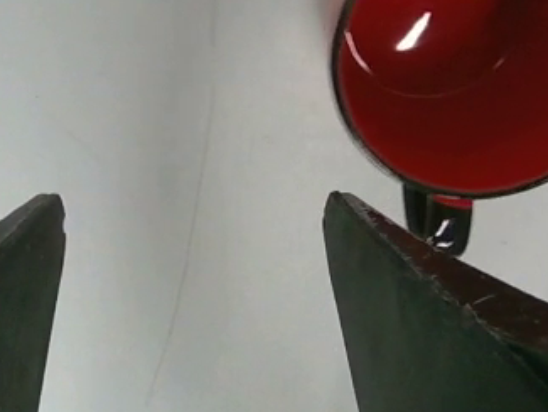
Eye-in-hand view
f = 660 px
Horizontally, the mug is offset from the gripper to the right.
Ignoring sideways offset, the mug is ahead of the fingertips along the gripper's pointing direction by 11 cm.
